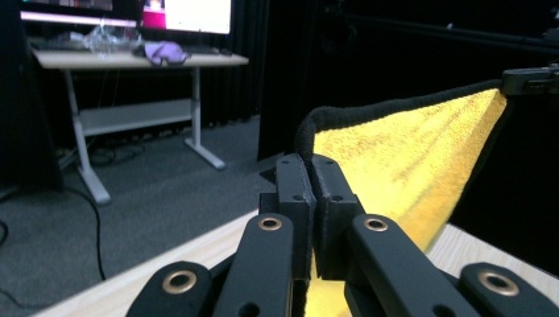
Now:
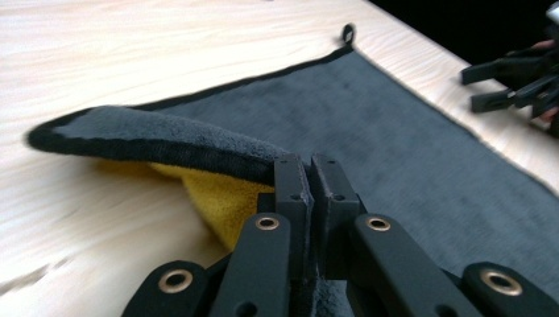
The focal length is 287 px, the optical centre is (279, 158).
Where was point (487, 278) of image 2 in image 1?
on the gripper
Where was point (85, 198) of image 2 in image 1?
out of view
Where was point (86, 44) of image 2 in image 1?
out of view
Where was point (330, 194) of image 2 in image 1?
on the gripper
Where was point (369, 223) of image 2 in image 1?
on the gripper
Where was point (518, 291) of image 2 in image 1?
on the gripper
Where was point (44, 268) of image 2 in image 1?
out of view
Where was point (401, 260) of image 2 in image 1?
on the gripper
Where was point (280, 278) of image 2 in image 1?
on the gripper
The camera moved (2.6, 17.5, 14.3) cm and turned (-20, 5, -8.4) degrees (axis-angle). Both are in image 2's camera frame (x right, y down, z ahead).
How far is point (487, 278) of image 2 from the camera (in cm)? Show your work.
Same point in image 1: it moves with the camera, so can't triangulate
Depth: about 5.4 cm
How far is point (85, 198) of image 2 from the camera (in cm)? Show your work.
Same point in image 1: out of view, so can't triangulate
Depth: about 15.1 cm
